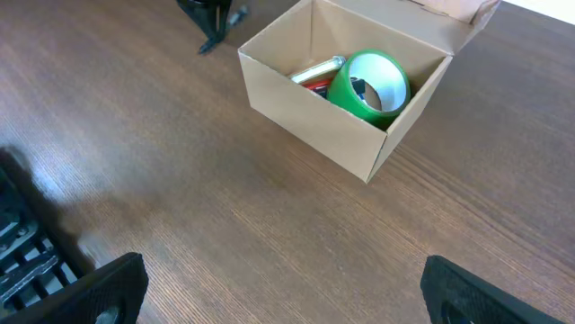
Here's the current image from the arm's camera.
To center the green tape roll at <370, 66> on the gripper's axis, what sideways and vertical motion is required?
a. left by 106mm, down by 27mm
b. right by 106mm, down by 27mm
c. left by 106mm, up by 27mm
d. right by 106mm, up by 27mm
d
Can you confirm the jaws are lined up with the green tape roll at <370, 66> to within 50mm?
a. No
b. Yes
a
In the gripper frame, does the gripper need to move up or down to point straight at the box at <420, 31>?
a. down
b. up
b
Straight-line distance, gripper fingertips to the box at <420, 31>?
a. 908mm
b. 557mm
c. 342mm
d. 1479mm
c
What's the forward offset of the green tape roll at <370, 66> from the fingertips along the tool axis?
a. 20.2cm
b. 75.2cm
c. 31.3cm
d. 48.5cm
c
